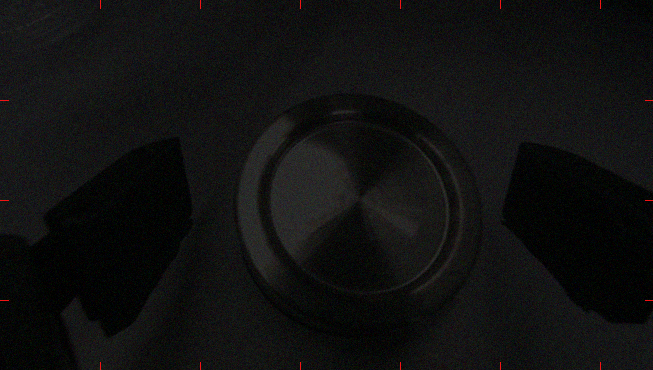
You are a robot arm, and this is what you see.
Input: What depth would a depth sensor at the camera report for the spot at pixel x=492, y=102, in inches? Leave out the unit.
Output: 5.6
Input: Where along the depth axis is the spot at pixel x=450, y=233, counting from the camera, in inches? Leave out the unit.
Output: 3.7
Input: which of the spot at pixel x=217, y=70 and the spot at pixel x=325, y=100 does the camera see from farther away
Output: spot at pixel x=217, y=70
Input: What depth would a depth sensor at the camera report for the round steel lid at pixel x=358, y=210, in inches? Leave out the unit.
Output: 3.8
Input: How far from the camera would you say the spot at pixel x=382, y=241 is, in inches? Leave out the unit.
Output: 3.7
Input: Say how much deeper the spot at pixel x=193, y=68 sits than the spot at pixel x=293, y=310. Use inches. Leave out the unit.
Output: 1.8
